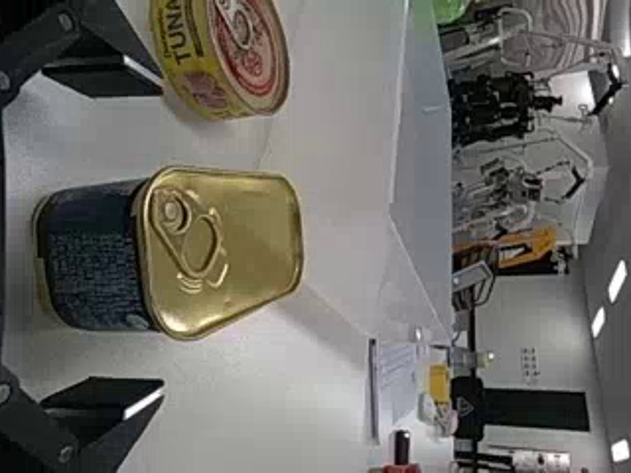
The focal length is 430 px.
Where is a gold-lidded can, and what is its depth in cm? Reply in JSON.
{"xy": [170, 251], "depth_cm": 13.3}
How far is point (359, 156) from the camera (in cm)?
24.8
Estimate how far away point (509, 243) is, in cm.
547.2
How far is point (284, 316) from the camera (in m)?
0.297
